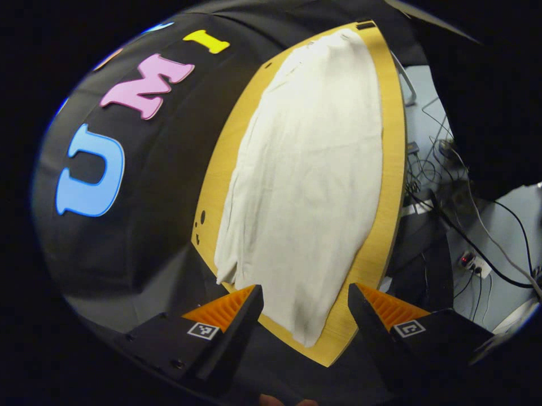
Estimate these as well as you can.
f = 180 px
pixel column 167, row 241 distance from viewpoint (millimetres): 675
estimated depth of the wooden table at column 389, row 170 (millimetres): 175
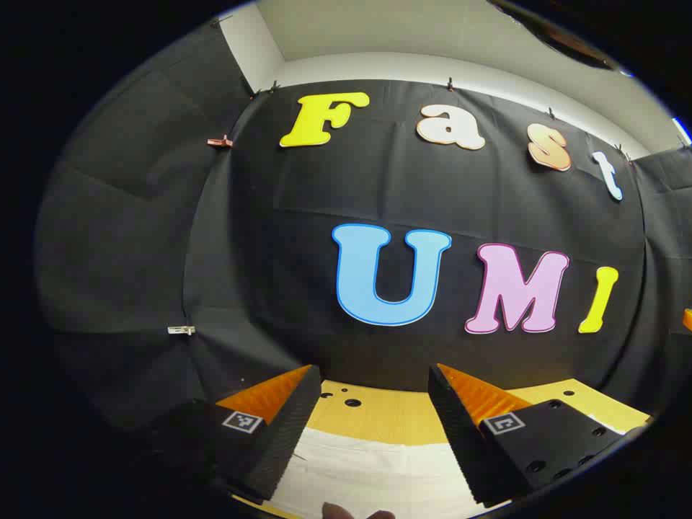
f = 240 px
the counter at column 391, row 414 distance from viewpoint (millimetres): 581
estimated depth of pixel column 470, row 223 (millimetres): 590
